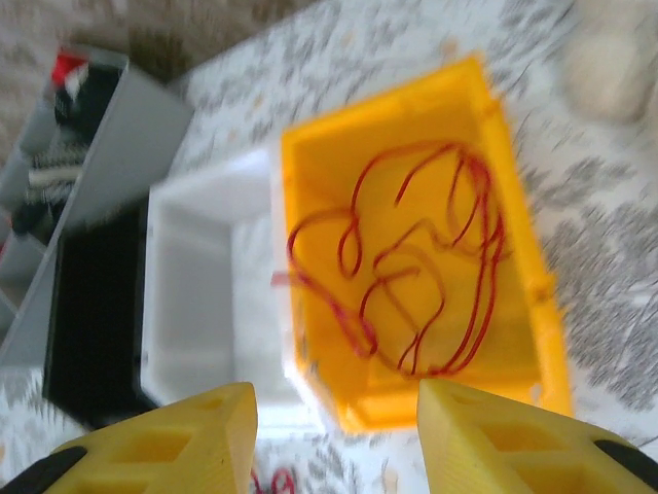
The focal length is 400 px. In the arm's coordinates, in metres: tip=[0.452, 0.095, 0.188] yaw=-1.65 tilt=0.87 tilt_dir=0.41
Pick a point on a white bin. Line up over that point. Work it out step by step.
White bin: at (211, 334)
Spot straight below the gripper: (475, 380)
Gap right in the picture ≈ -0.188 m
Gap up in the picture ≈ 0.035 m
Picture right, in the arm's axes = (cos(yaw), sin(yaw)) = (cos(-1.65), sin(-1.65)) = (-0.079, -0.997)
Picture up, in the arm's axes = (-sin(yaw), cos(yaw)) = (0.997, -0.079)
Move = gap right · picture right + gap up · picture up = -0.188 · (-0.079, -0.997) + 0.035 · (0.997, -0.079) = (0.050, 0.185) m
Target = tip + move = (0.452, 0.095) + (0.050, 0.185) = (0.502, 0.280) m
Distance to move = √(0.050² + 0.185²) = 0.192 m
Lined up already (within 0.02 m)? 0.192 ≥ 0.02, so no
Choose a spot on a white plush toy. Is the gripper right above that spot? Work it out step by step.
White plush toy: at (611, 50)
Spot straight below the gripper: (475, 380)
Gap right in the picture ≈ 0.094 m
Gap up in the picture ≈ 0.156 m
Picture right, in the arm's axes = (cos(yaw), sin(yaw)) = (cos(-1.65), sin(-1.65)) = (-0.079, -0.997)
Picture up, in the arm's axes = (-sin(yaw), cos(yaw)) = (0.997, -0.079)
Move = gap right · picture right + gap up · picture up = 0.094 · (-0.079, -0.997) + 0.156 · (0.997, -0.079) = (0.148, -0.106) m
Target = tip + move = (0.452, 0.095) + (0.148, -0.106) = (0.600, -0.011) m
Distance to move = √(0.148² + (-0.106)²) = 0.182 m
Lined up (within 0.02 m)? 0.182 ≥ 0.02, so no
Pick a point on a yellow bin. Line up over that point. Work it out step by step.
Yellow bin: at (414, 254)
Spot straight below the gripper: (475, 380)
Gap right in the picture ≈ -0.029 m
Gap up in the picture ≈ 0.080 m
Picture right, in the arm's axes = (cos(yaw), sin(yaw)) = (cos(-1.65), sin(-1.65)) = (-0.079, -0.997)
Picture up, in the arm's axes = (-sin(yaw), cos(yaw)) = (0.997, -0.079)
Move = gap right · picture right + gap up · picture up = -0.029 · (-0.079, -0.997) + 0.080 · (0.997, -0.079) = (0.082, 0.023) m
Target = tip + move = (0.452, 0.095) + (0.082, 0.023) = (0.534, 0.118) m
Distance to move = √(0.082² + 0.023²) = 0.085 m
Lined up already (within 0.02 m)? 0.085 ≥ 0.02, so no
